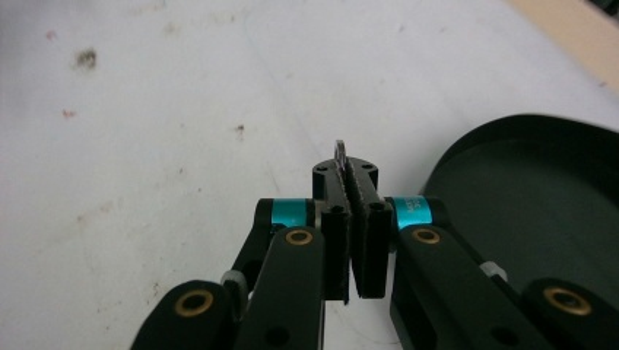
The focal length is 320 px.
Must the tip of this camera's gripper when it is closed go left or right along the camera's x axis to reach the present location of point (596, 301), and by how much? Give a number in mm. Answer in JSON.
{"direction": "right", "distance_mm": 39}

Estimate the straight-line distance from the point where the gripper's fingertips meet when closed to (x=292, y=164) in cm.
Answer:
10.2

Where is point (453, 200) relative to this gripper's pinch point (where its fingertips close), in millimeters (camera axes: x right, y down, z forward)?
(80, 9, 83)

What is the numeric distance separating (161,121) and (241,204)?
9.2cm

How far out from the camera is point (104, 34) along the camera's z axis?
27.5 centimetres

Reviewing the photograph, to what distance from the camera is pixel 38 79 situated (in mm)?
256

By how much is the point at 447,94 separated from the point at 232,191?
0.167 m

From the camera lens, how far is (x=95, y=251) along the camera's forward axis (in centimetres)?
19.3

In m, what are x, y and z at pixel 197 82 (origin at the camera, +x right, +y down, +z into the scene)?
(-0.086, -0.072, 0.245)

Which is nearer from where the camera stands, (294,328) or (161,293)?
(294,328)

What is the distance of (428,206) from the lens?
8.4cm

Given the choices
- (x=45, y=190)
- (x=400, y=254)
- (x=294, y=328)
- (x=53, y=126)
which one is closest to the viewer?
(x=294, y=328)

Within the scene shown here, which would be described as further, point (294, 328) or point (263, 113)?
point (263, 113)

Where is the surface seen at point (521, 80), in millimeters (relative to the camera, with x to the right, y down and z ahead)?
(157, -69, 232)

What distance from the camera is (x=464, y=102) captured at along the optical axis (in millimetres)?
225

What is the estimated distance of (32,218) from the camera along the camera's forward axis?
20.5 cm

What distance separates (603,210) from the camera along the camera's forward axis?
188 mm

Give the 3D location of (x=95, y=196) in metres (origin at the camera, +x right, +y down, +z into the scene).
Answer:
(-0.142, 0.014, 0.209)

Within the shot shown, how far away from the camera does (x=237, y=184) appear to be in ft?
0.679

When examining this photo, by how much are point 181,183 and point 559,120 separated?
233 mm

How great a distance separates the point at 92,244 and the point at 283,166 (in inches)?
5.04

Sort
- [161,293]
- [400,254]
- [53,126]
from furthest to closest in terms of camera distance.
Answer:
[53,126], [161,293], [400,254]

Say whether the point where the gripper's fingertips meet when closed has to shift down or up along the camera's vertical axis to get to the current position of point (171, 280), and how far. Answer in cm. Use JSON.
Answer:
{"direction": "down", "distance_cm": 5.5}

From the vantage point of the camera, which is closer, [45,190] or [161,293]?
[161,293]

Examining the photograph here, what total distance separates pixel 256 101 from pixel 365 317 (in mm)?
161

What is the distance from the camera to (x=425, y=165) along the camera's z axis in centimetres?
20.7

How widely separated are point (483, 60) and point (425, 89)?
0.055m
